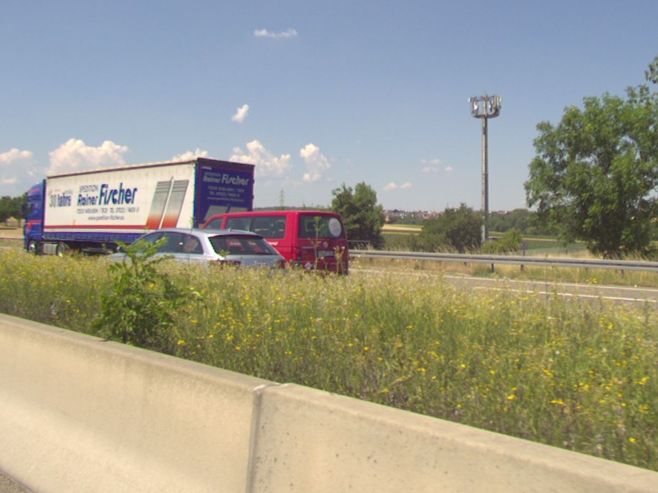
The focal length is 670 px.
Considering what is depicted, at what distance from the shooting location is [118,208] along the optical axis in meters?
29.5

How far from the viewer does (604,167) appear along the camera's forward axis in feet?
83.2

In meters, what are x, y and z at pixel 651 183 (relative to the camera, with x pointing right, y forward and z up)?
(12.69, 25.32, 2.39)

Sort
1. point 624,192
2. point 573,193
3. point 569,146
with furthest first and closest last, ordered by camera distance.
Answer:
point 573,193
point 569,146
point 624,192

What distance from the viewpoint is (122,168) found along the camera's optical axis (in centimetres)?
2935

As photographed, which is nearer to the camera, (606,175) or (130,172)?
(606,175)

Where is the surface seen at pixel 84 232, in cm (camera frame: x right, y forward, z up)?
(-1087, 3157, 66)

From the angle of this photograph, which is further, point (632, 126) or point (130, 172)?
point (130, 172)

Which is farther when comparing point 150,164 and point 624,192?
point 150,164

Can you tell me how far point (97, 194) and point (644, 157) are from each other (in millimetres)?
23068

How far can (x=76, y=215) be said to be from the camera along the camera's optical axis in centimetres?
3244

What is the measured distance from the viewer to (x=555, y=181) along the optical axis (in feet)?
90.4

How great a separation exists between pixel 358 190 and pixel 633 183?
39105mm

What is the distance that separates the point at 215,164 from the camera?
2469 centimetres

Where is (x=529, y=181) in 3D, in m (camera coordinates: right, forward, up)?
(8.56, 27.90, 2.68)

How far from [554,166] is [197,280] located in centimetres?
2277

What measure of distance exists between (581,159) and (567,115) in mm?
3158

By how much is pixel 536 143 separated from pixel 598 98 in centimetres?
312

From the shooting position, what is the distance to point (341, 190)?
6020 cm

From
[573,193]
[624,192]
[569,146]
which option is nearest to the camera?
[624,192]

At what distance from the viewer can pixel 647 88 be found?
23.9m

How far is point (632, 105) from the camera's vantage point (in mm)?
25568

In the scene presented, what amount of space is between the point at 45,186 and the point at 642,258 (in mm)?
28308
